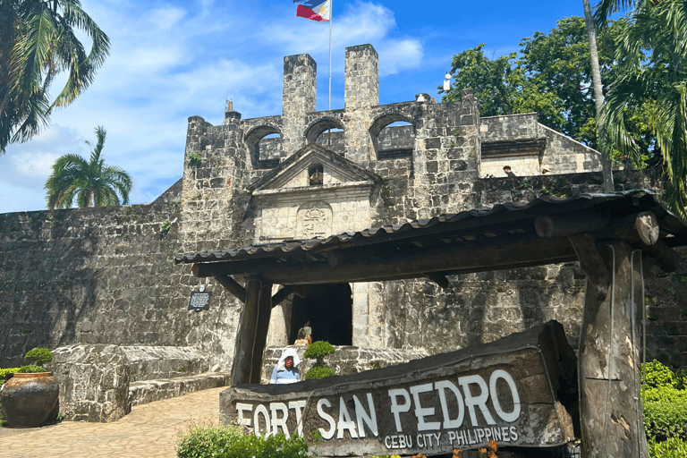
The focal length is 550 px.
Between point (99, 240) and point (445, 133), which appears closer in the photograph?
point (445, 133)

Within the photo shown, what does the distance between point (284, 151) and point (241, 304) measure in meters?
3.91

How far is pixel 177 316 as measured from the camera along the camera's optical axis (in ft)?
45.0

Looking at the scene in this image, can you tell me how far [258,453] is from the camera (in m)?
4.95

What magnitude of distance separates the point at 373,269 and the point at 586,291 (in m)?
2.23

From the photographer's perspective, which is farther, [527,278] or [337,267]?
[527,278]

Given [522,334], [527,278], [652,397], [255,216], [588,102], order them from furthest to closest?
[588,102] > [255,216] > [527,278] > [652,397] > [522,334]

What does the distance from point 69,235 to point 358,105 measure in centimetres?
892

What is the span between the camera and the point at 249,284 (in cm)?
681

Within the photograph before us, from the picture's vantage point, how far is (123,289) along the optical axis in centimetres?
1453

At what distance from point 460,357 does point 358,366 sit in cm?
490

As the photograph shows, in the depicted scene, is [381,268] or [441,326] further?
[441,326]

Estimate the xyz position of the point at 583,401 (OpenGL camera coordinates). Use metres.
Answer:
(1.98, -1.42, -4.55)

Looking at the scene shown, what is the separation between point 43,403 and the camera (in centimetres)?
848

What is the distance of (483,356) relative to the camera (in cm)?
496

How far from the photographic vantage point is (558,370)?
492 centimetres

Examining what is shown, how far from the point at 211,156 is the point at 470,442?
11207mm

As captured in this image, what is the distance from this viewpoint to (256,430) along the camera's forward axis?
616 cm

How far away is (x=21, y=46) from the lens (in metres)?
15.2

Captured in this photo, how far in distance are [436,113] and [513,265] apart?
7523 millimetres

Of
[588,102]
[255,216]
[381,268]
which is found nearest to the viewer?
[381,268]

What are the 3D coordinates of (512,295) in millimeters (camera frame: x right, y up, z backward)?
(3416, -1350, -11195)

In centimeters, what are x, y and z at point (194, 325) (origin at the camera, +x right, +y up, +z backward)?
(-364, -235, -1350)
